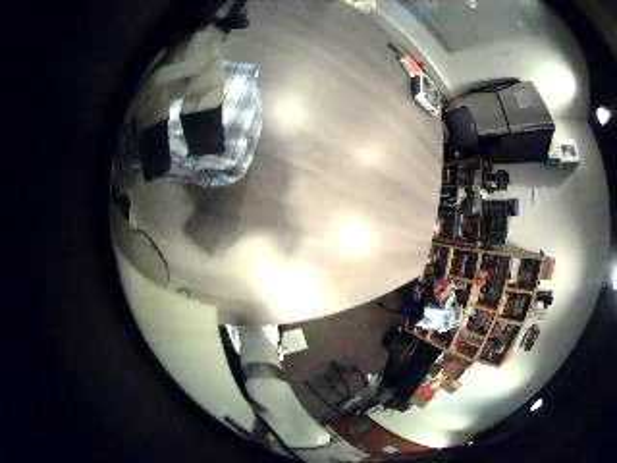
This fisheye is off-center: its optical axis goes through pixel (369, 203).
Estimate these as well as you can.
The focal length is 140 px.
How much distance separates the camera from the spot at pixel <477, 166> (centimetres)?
181.0 cm
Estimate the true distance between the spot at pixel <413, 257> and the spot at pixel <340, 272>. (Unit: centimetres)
28.2 cm
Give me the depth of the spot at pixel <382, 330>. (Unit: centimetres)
152.5 cm
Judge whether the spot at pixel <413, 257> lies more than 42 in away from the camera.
Nope
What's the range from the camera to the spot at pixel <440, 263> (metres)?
1.962 m
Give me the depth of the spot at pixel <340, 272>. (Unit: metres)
0.295 m
